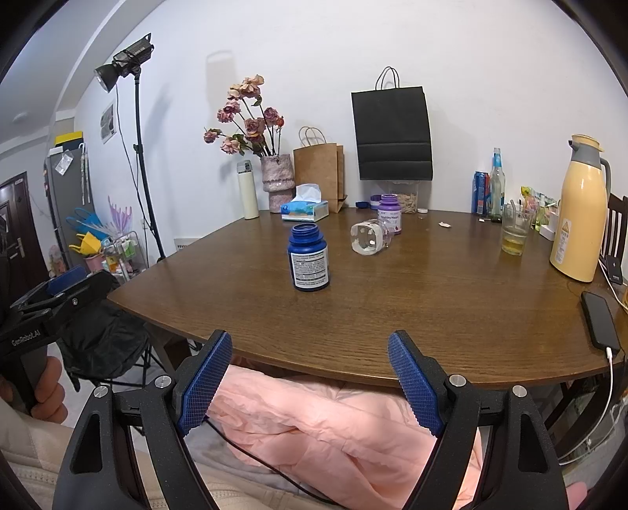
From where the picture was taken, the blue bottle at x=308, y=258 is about 35.3 cm away.
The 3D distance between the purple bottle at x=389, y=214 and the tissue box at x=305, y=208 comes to 28.9 cm.
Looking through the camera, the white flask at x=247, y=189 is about 86.9 cm away.
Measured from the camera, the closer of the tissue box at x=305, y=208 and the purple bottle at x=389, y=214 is the purple bottle.
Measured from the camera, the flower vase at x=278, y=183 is 88.7 cm away.
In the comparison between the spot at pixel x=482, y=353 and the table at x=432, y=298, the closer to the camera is the spot at pixel x=482, y=353.
